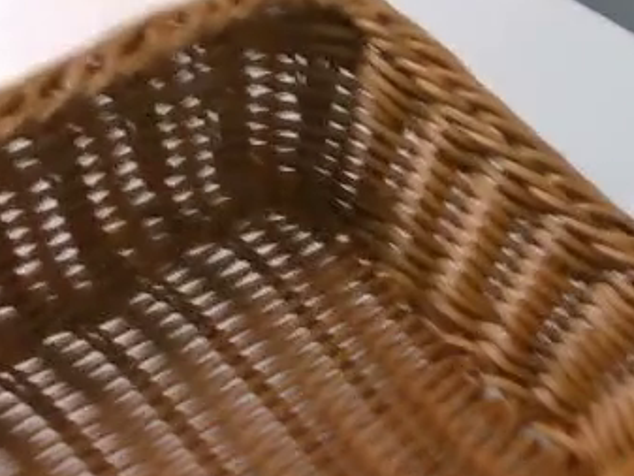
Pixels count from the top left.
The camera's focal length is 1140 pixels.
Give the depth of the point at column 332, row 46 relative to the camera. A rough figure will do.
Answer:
0.37 m from the camera.
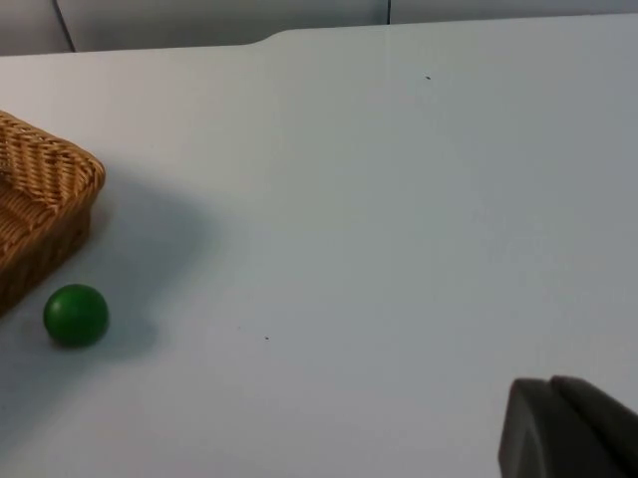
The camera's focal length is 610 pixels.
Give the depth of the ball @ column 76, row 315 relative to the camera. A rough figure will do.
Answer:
0.44 m from the camera.
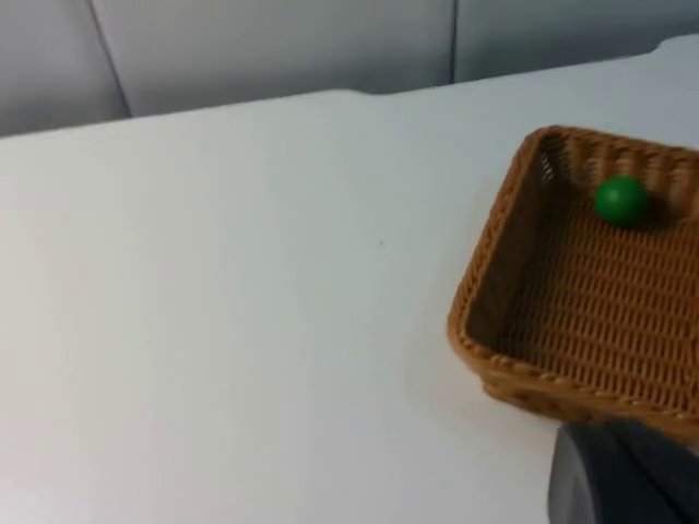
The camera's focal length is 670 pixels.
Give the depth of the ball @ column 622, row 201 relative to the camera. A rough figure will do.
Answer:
0.58 m from the camera.
